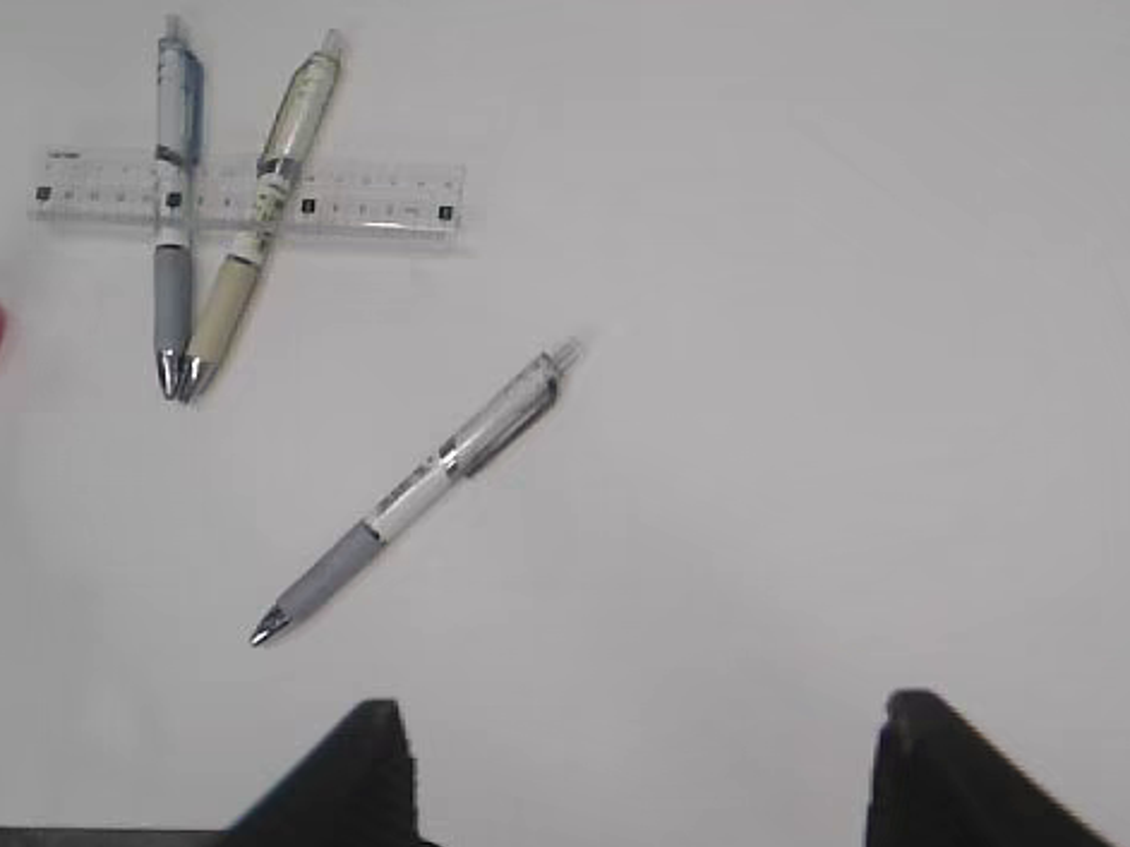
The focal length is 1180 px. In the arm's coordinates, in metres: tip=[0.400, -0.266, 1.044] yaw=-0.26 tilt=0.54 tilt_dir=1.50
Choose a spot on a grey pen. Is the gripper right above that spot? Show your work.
Grey pen: at (531, 394)
Going straight down, the gripper lands at: (711, 639)
Gap right in the image ≈ -0.059 m
Gap up in the image ≈ 0.084 m
Image right, in the arm's axes = (cos(yaw), sin(yaw)) = (cos(-0.26), sin(-0.26)) = (0.966, -0.257)
Image up, in the arm's axes = (-sin(yaw), cos(yaw)) = (0.257, 0.966)
Move = gap right × image right + gap up × image up = -0.059 × (0.966, -0.257) + 0.084 × (0.257, 0.966) = (-0.035, 0.096) m
Target = tip + move = (0.400, -0.266) + (-0.035, 0.096) = (0.365, -0.170) m
Length of the move = √((-0.035)² + 0.096²) = 0.102 m
Lined up (within 0.02 m)? 0.102 ≥ 0.02, so no
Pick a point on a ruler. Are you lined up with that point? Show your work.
Ruler: at (82, 185)
Going straight down, the gripper lands at: (711, 639)
Gap right in the image ≈ -0.225 m
Gap up in the image ≈ 0.166 m
Image right, in the arm's axes = (cos(yaw), sin(yaw)) = (cos(-0.26), sin(-0.26)) = (0.966, -0.257)
Image up, in the arm's axes = (-sin(yaw), cos(yaw)) = (0.257, 0.966)
Move = gap right × image right + gap up × image up = -0.225 × (0.966, -0.257) + 0.166 × (0.257, 0.966) = (-0.175, 0.218) m
Target = tip + move = (0.400, -0.266) + (-0.175, 0.218) = (0.225, -0.048) m
Length of the move = √((-0.175)² + 0.218²) = 0.280 m
Lined up (within 0.02 m)? 0.280 ≥ 0.02, so no
